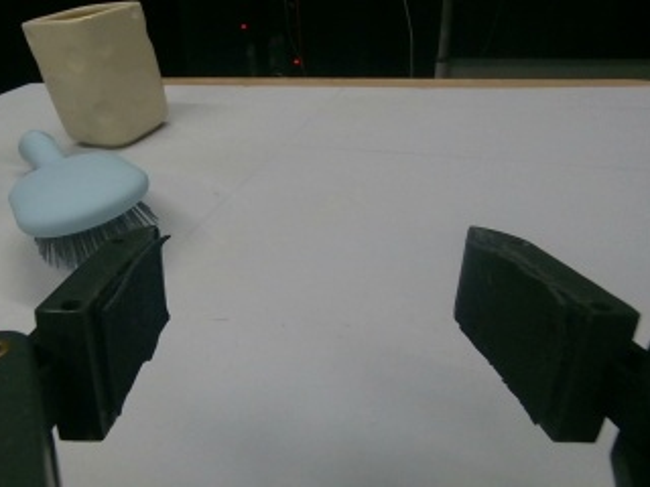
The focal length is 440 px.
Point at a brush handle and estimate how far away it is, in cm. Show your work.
Pixel: (35, 147)
Edges: (23, 158), (54, 139)
Size in pixels = sqrt((54 - 23)^2 + (158 - 139)^2) = 36 px
True size ≈ 2.8 cm
Depth = focal length * true size / size in pixels = 440 * 2.8 / 36 = 34.2 cm
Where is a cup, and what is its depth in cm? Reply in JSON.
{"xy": [88, 43], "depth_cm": 33.9}
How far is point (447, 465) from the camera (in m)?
0.133
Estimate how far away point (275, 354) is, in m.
0.178
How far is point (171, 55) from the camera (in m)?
1.633
